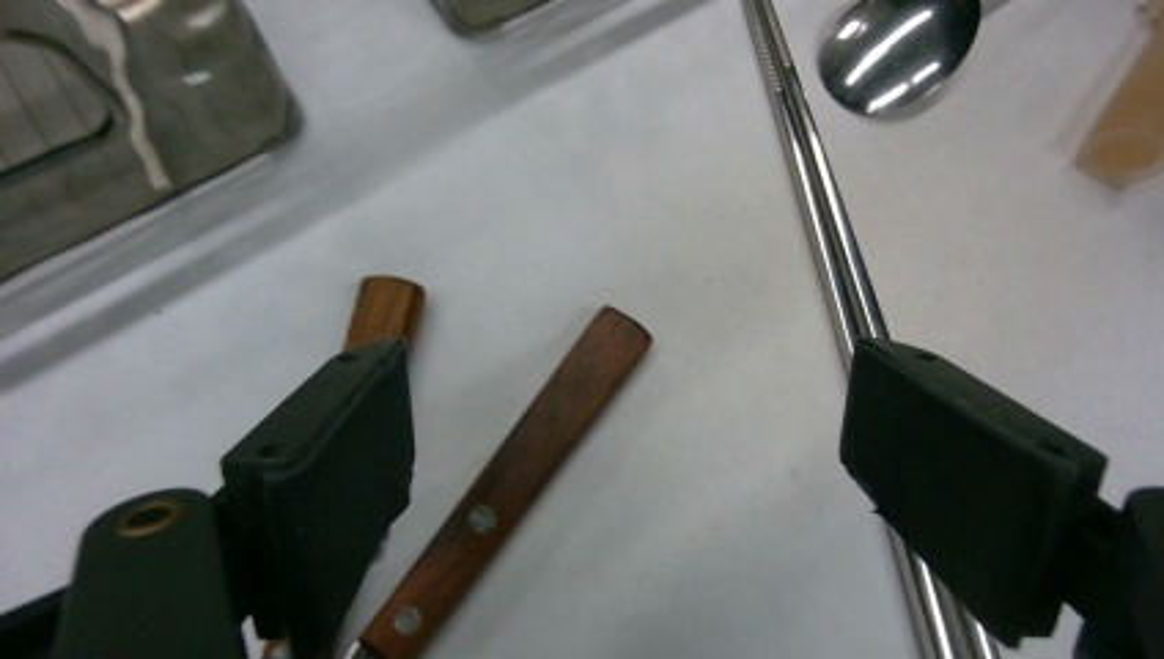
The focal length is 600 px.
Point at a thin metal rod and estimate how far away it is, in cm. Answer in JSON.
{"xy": [943, 624], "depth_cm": 15.0}
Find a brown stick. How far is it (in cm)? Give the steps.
Pixel: (597, 366)
Endpoints: (483, 473), (529, 507)
Size in pixels = √((529 − 483)² + (507 − 473)²) = 57 px
Actual size ≈ 1.4 cm
Distance = focal length × actual size ÷ size in pixels = 600 × 1.4 ÷ 57 = 14.7 cm
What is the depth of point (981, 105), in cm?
19.2
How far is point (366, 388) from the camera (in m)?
0.08
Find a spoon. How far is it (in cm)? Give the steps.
Pixel: (896, 48)
Endpoints: (819, 57), (964, 57)
Size in pixels = 964 − 819 = 145 px
Actual size ≈ 4.4 cm
Distance = focal length × actual size ÷ size in pixels = 600 × 4.4 ÷ 145 = 18.2 cm
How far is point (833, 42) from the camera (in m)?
0.19
